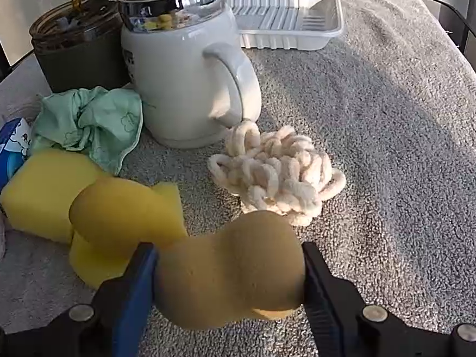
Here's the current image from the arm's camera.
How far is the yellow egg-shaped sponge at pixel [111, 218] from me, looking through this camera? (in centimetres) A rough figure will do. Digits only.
15
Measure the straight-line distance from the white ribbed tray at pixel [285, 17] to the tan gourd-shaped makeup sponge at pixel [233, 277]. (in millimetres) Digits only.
427
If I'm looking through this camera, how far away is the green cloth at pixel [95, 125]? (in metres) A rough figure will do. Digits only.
0.23
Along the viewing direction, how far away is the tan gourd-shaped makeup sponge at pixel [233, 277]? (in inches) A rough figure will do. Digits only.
4
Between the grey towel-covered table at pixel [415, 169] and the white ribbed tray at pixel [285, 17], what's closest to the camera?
grey towel-covered table
